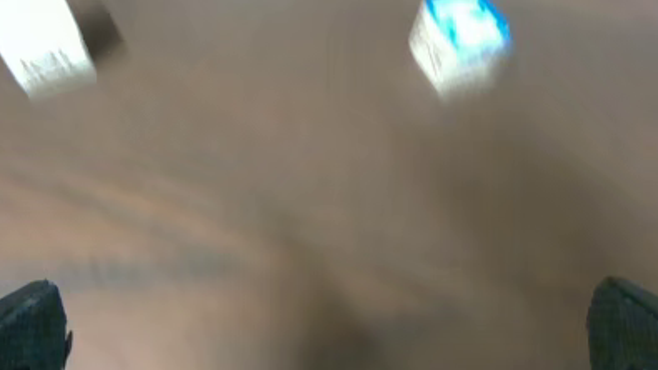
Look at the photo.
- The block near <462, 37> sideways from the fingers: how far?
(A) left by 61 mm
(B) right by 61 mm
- (B)
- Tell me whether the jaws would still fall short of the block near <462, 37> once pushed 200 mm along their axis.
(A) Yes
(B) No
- (B)
